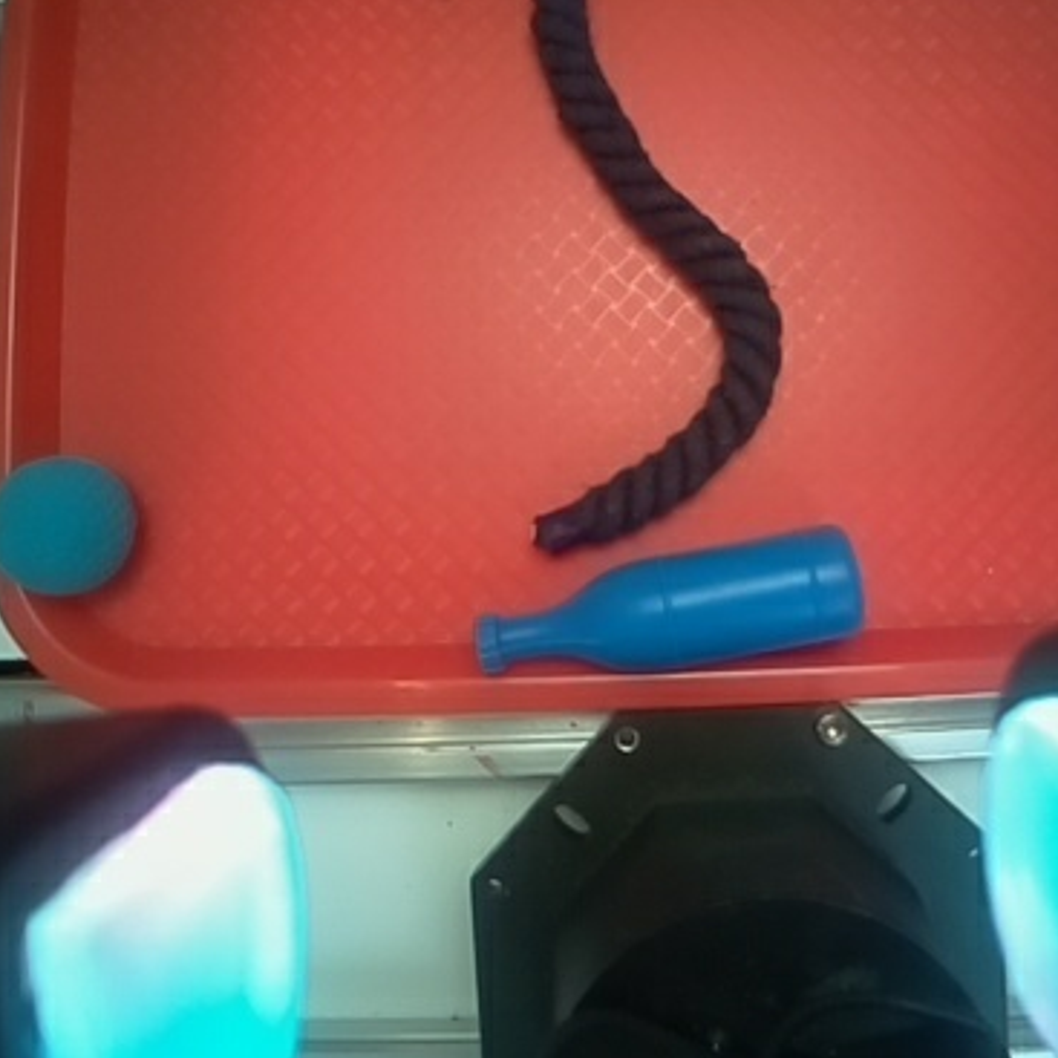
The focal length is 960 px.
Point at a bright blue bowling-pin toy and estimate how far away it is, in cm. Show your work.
Pixel: (687, 603)
Edge pixels: (480, 648), (860, 579)
Size in pixels = sqrt((860 - 480)^2 + (648 - 579)^2) = 386 px
Physical size ≈ 11.1 cm
Depth = focal length * physical size / size in pixels = 960 * 11.1 / 386 = 27.6 cm
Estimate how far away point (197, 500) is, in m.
0.290
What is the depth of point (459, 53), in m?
0.303
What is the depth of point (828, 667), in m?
0.275
